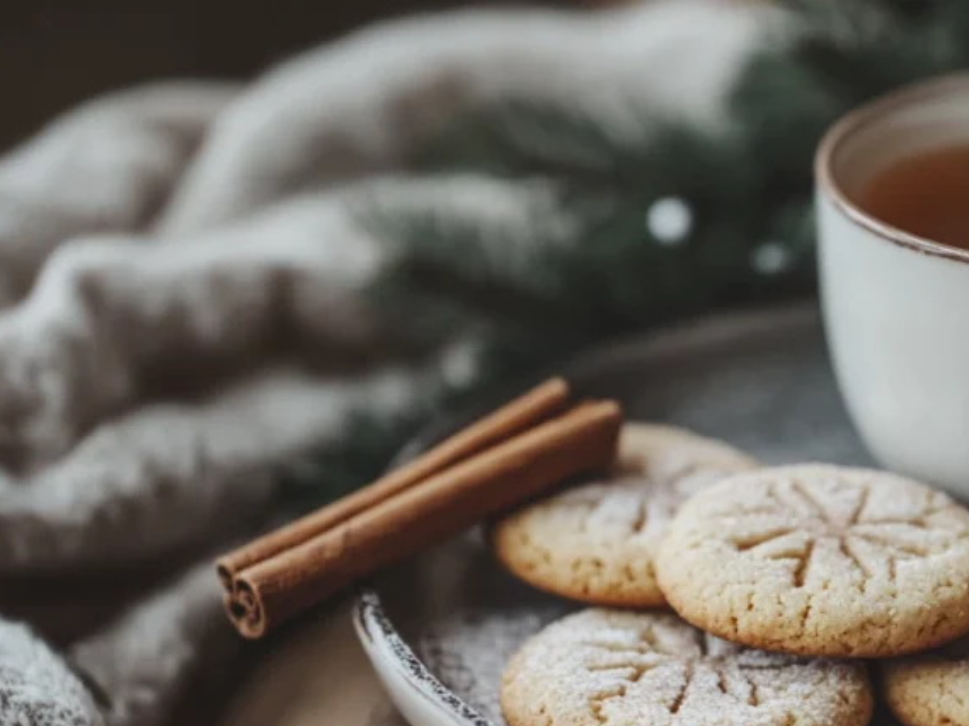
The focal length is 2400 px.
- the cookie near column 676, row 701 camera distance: 41.4 cm
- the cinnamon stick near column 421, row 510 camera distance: 46.2 cm
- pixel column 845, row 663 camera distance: 42.7 cm
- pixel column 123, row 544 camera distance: 49.4 cm
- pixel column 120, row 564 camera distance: 49.5 cm
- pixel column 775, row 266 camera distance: 57.2 cm
